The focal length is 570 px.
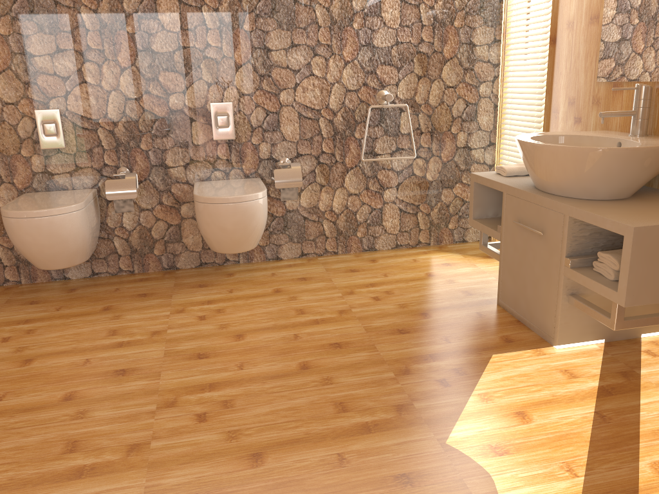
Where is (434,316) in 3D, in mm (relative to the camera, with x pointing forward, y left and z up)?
(2561, -472, -310)

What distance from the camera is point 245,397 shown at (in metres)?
1.95

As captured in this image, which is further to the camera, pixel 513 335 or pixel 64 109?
pixel 64 109

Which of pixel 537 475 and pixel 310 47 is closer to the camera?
pixel 537 475

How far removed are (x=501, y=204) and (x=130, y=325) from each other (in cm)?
187

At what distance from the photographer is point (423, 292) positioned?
2.85m

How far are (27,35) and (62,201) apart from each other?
85 centimetres

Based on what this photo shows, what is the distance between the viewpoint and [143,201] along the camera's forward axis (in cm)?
315

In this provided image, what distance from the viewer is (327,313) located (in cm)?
263

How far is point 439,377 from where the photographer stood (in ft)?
6.68

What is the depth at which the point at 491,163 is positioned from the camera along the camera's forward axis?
3525 millimetres

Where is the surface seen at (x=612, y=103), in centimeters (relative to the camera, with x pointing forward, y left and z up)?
(251, -124, 63)

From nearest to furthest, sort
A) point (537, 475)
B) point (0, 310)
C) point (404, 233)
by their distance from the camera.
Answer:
point (537, 475)
point (0, 310)
point (404, 233)

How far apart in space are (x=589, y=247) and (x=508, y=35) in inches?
68.0

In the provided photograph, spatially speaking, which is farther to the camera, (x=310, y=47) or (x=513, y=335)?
(x=310, y=47)

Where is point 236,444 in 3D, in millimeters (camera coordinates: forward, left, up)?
(1702, 277, -588)

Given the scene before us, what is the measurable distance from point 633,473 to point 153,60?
2.75m

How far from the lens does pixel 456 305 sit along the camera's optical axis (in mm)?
2675

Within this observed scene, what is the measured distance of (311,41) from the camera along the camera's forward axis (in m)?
3.11

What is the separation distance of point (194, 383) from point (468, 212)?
2157 millimetres

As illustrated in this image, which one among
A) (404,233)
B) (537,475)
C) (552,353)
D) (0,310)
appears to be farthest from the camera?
(404,233)

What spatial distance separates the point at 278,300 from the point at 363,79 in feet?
4.43

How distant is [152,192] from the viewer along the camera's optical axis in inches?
124
